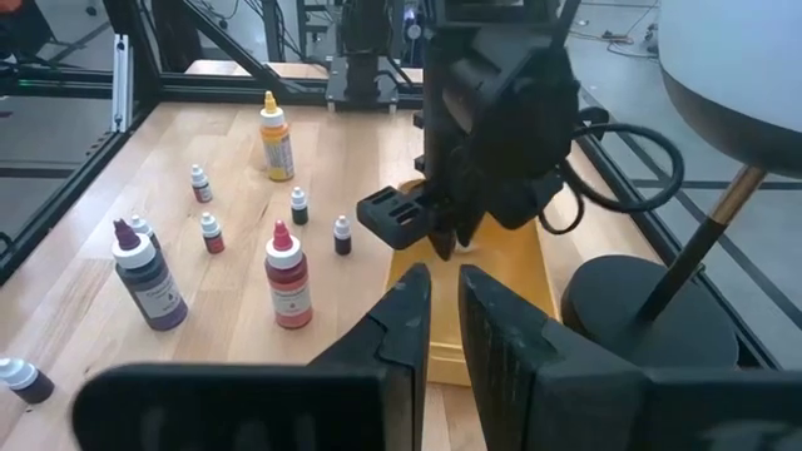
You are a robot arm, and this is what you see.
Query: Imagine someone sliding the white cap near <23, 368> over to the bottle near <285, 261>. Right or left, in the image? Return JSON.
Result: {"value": "right"}
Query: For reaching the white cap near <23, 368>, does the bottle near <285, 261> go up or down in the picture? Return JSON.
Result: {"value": "down"}
